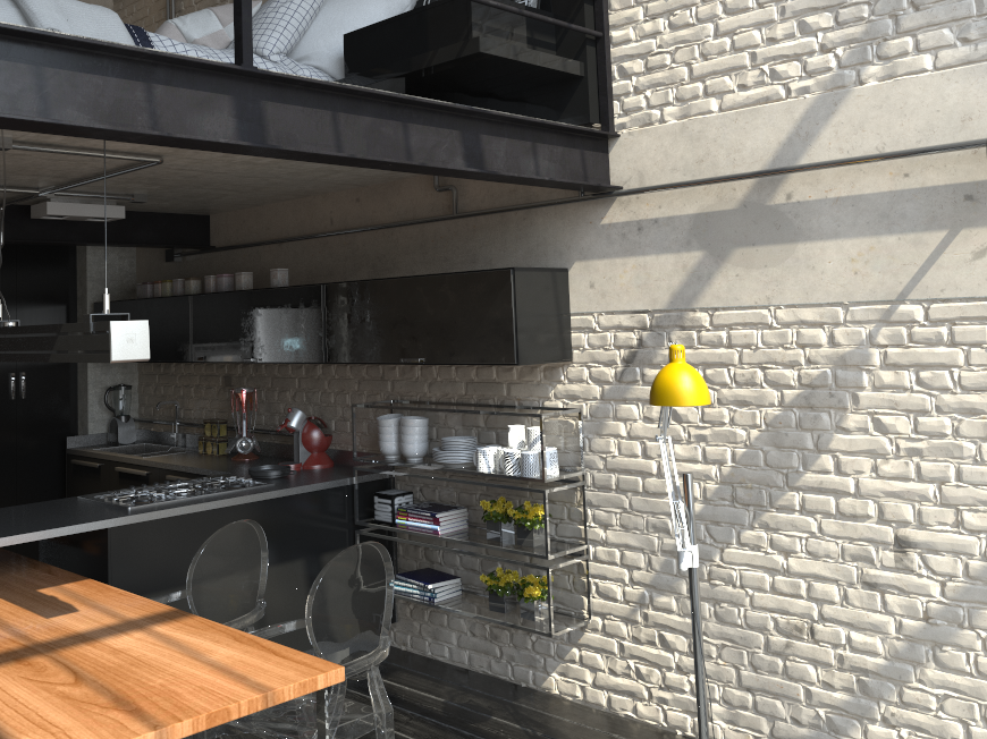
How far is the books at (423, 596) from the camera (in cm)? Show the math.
Endpoints: (394, 594), (459, 597)
Physical size ≈ 32.2 cm
Size in the image = √((459 − 394)² + (597 − 594)²) = 65 px
Focal length ≈ 1000 px
Distance = focal length × physical size / size in the image = 1000 × 32.2 / 65 = 495.4 cm
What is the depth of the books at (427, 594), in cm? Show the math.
Endpoints: (394, 592), (459, 596)
Physical size ≈ 32.0 cm
Size in the image = √((459 − 394)² + (596 − 592)²) = 65 px
Distance = focal length × physical size / size in the image = 1000 × 32.0 / 65 = 492.3 cm
